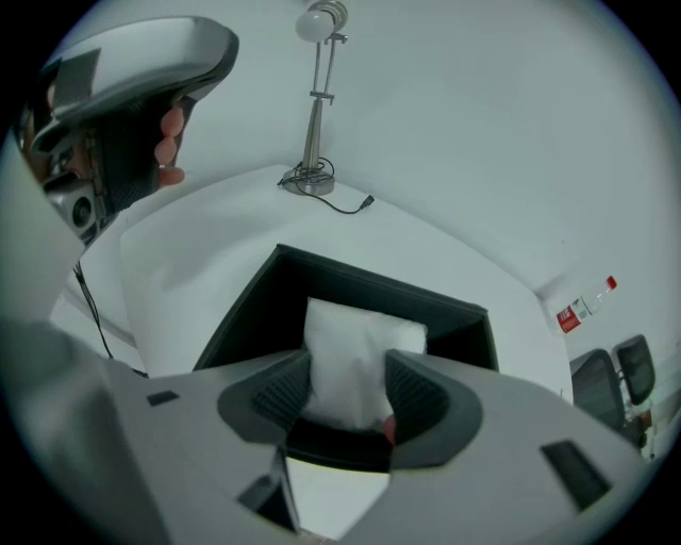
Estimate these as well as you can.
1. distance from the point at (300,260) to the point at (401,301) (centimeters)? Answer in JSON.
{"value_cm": 9}
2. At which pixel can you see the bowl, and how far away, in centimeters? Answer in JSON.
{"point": null, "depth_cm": null}
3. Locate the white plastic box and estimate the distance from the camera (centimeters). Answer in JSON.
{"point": null, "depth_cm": null}
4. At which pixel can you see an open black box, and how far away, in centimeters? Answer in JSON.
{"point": [350, 280], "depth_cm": 12}
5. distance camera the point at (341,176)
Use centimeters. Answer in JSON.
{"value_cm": 50}
